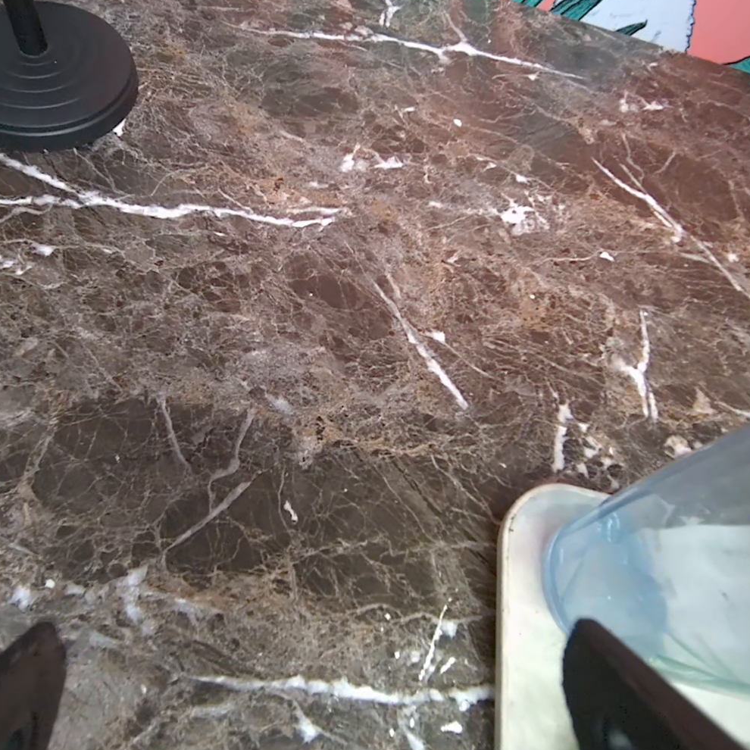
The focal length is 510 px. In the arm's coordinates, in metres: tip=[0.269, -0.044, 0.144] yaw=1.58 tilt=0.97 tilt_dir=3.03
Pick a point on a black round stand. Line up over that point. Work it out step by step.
Black round stand: pixel (38, 70)
Going straight down, the gripper lands at: (248, 653)
Offset right in the picture ≈ -0.140 m
Offset up in the picture ≈ 0.288 m
Picture right, in the arm's axes = (cos(yaw), sin(yaw)) = (cos(1.58), sin(1.58)) = (-0.009, 1.000)
Picture up, in the arm's axes = (-sin(yaw), cos(yaw)) = (-1.000, -0.009)
Move = offset right × picture right + offset up × picture up = -0.140 × (-0.009, 1.000) + 0.288 × (-1.000, -0.009) = (-0.287, -0.143) m
Goal = tip + move = (0.269, -0.044) + (-0.287, -0.143) = (-0.018, -0.187) m
Distance to move = √((-0.287)² + (-0.143)²) = 0.321 m
Lined up before the move (within 0.02 m)? 0.321 ≥ 0.02, so no
